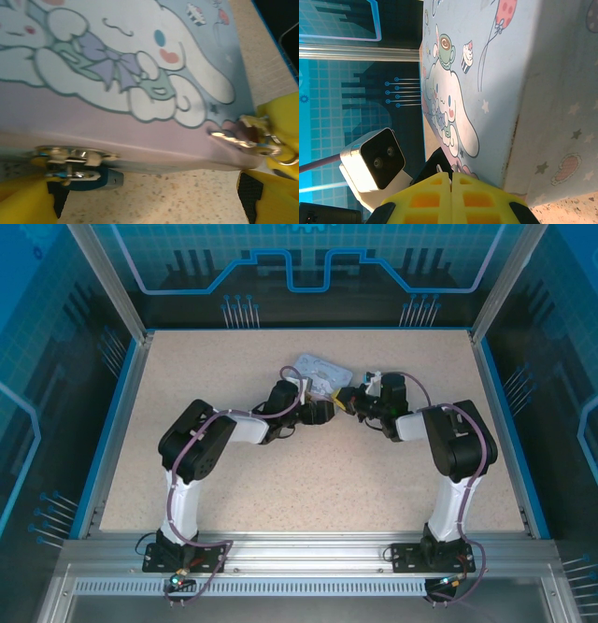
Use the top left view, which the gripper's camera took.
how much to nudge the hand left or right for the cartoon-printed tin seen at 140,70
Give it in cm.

Left by 0.4cm

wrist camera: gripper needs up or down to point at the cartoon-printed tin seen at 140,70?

Up

